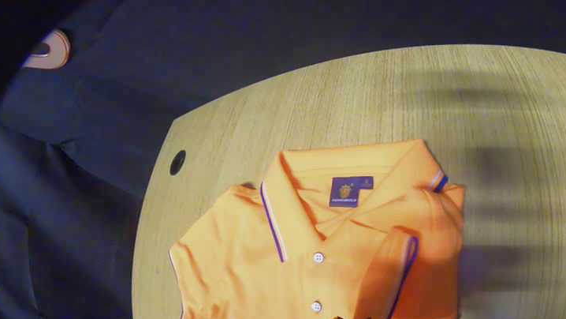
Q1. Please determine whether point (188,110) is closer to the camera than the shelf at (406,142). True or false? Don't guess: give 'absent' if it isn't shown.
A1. absent

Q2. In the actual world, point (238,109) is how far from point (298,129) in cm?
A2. 15.0 cm

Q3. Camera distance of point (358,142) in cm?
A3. 23.8 cm

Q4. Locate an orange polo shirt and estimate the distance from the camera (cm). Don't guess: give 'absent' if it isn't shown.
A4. (249,279), 23.2 cm

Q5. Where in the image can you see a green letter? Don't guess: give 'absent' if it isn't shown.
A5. absent

